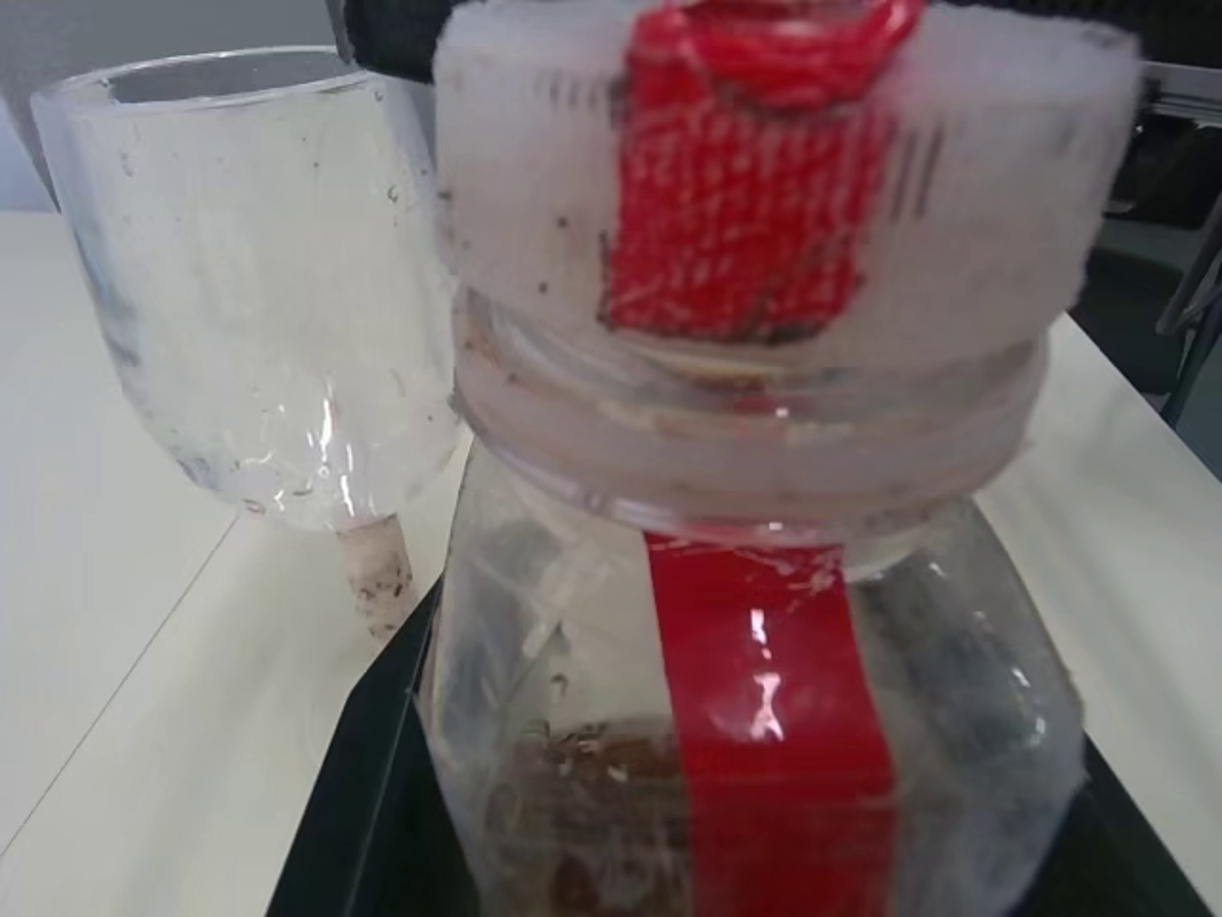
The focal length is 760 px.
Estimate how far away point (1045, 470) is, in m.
0.303
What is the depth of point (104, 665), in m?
0.240
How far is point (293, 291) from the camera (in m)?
0.130
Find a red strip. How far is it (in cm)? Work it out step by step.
Location: (749, 170)
Opposite edges: (620, 150), (881, 177)
Size in the image = √((881 − 620)² + (177 − 150)²) = 262 px
True size ≈ 3.1 cm
Distance = focal length × true size / size in the image = 760 × 3.1 / 262 = 9.0 cm
